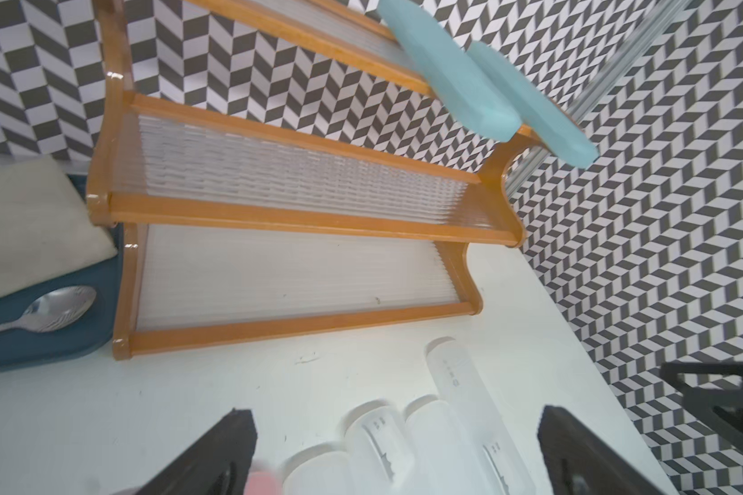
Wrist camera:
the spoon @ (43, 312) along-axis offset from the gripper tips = 15.8 cm
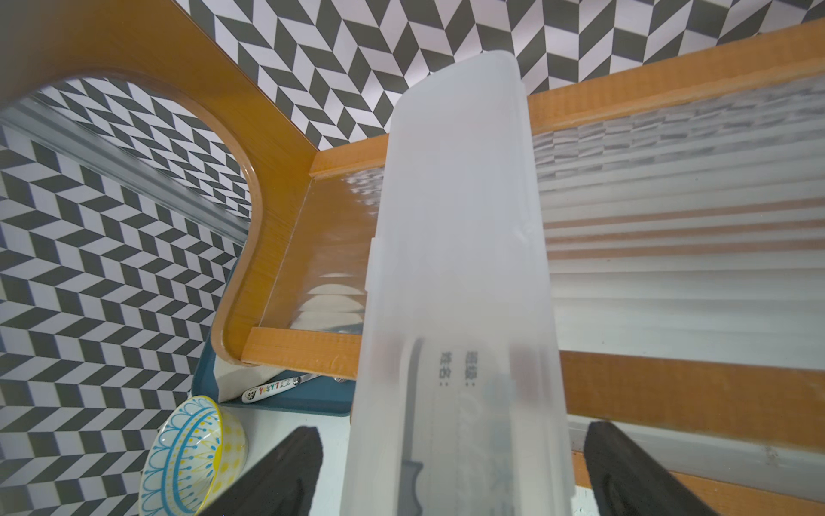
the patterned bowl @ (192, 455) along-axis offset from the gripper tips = 15.5 cm
